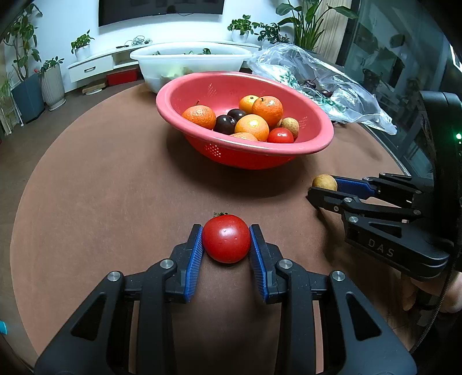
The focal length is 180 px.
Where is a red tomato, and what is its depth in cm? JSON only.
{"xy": [226, 239], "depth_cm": 10.1}
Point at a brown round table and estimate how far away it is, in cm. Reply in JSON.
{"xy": [101, 202], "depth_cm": 13.6}
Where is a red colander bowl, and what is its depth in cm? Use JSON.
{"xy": [318, 138], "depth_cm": 14.0}
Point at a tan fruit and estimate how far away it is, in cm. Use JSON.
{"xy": [324, 182], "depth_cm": 15.7}
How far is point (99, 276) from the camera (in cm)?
9.6
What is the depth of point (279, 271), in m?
0.07
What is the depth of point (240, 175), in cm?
17.7
